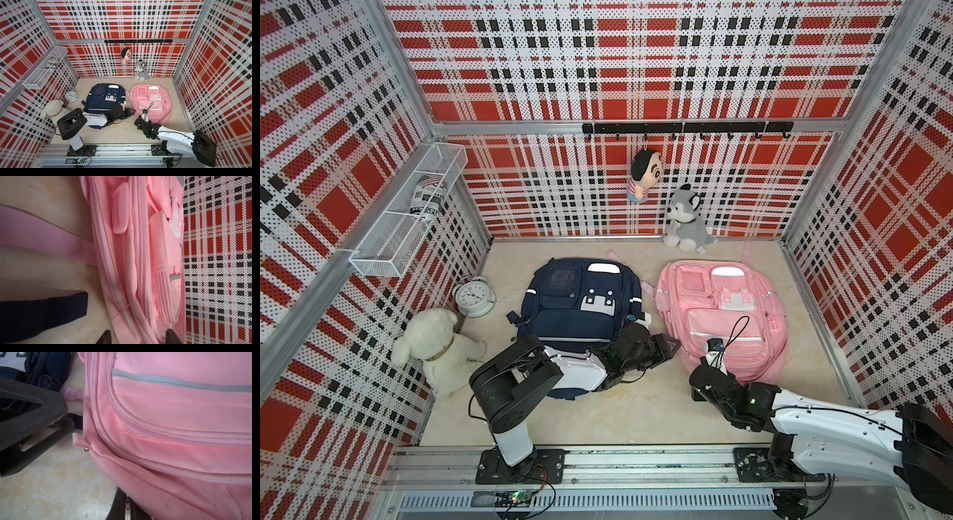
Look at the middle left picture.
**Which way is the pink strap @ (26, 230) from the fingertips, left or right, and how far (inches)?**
Left: 3.4 in.

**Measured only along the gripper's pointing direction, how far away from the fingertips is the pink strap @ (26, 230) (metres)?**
0.031 m.

